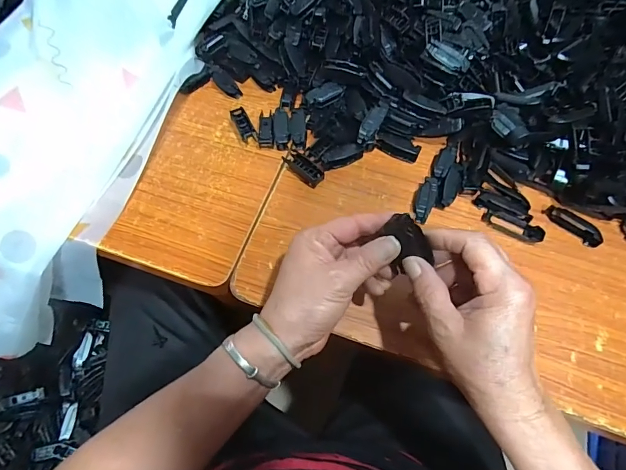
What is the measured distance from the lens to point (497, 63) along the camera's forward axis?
0.46 meters

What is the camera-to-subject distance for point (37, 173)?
16.50 inches

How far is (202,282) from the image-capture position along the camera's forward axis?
0.38 metres

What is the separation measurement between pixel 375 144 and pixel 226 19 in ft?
0.82

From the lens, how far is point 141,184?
0.43m

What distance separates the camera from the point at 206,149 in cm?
44.6

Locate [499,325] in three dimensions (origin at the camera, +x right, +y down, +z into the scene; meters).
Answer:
(0.117, 0.057, 0.248)

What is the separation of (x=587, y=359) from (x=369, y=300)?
0.20m

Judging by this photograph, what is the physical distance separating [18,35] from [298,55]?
0.29 metres

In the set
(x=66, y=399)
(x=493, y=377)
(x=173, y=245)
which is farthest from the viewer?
(x=66, y=399)

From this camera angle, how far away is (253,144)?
0.45 metres

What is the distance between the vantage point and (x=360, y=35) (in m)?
0.44

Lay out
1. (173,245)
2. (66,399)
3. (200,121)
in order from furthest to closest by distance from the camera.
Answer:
(66,399), (200,121), (173,245)

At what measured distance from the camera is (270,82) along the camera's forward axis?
475 millimetres

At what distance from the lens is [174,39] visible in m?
0.47

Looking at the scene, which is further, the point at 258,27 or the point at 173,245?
the point at 258,27

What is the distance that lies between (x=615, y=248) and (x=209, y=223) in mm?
408

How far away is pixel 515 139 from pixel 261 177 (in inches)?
10.52

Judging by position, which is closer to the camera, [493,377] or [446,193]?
[493,377]

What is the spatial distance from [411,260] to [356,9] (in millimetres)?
326

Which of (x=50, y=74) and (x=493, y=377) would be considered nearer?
(x=493, y=377)

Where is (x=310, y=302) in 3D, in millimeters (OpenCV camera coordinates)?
(-2, 49, 289)

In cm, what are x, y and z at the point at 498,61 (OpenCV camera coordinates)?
(21.7, -20.3, 46.3)
